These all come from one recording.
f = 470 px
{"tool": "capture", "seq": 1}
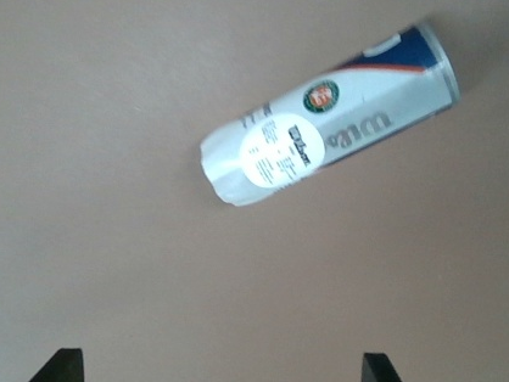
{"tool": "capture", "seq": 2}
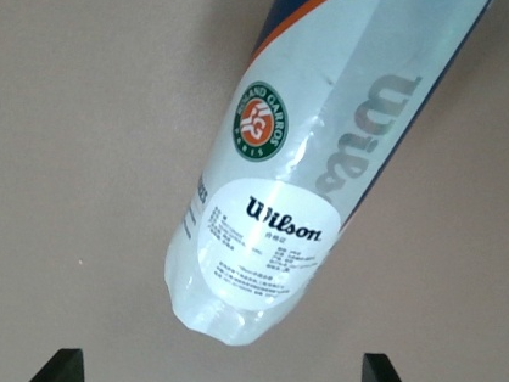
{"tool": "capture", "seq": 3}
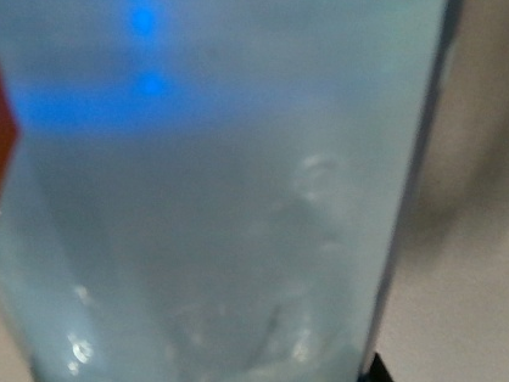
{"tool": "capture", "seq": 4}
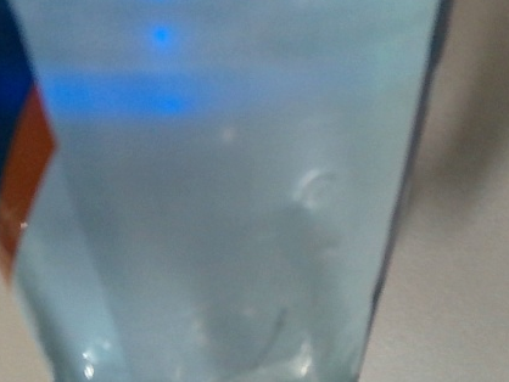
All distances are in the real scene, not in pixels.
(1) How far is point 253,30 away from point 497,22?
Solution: Looks like 6.0 cm.
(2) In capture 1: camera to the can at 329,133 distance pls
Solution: I'd say 37.8 cm.
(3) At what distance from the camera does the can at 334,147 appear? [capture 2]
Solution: The can at 334,147 sits about 17.6 cm away.
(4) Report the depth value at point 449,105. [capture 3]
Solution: It's 11.4 cm away.
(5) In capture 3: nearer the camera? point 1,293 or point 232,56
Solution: Should be point 232,56.
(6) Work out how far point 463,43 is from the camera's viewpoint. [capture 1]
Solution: About 41.0 cm from the camera.
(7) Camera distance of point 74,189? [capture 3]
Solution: Its depth is about 9.2 cm.
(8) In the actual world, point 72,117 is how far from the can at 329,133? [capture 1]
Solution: They're about 26.4 cm apart.
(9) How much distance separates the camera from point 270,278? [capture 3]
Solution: 10.8 cm from the camera.
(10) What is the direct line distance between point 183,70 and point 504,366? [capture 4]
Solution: Looks like 18.0 cm.
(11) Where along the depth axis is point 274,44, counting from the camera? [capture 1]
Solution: Looks like 43.0 cm.
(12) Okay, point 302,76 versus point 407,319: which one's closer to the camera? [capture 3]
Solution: Point 302,76 is nearer.
